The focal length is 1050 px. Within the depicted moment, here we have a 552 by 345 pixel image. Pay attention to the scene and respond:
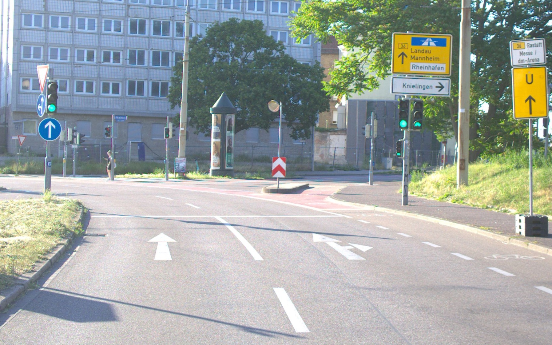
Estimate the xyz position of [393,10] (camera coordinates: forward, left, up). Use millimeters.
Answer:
(49726, -5539, 7588)

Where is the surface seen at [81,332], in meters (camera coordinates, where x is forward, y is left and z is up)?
(9.03, 1.67, -1.37)

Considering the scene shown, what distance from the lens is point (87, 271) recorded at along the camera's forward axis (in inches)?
535

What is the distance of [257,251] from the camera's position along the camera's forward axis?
639 inches

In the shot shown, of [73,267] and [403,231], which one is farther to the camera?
[403,231]

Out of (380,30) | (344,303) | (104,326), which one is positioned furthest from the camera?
(380,30)

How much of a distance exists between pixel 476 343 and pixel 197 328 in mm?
2391

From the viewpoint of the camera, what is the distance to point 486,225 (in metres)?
21.2

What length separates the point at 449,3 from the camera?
52928 mm

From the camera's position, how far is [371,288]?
39.6 feet

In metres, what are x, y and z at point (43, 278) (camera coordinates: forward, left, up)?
(12.39, 2.73, -1.24)

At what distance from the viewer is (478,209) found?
91.4ft

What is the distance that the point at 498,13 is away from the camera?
5681cm

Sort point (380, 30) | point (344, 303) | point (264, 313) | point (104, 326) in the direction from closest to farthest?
point (104, 326) < point (264, 313) < point (344, 303) < point (380, 30)

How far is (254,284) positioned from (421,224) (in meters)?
10.9

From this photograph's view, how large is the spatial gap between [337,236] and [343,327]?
994 cm

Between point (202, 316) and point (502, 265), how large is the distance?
6.26m

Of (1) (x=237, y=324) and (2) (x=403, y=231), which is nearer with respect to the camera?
(1) (x=237, y=324)

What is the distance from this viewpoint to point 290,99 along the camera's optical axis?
257 ft

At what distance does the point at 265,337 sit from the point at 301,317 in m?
1.12

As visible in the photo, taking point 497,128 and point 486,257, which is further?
point 497,128

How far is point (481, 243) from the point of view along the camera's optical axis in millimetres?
18299

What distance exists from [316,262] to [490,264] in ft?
8.05
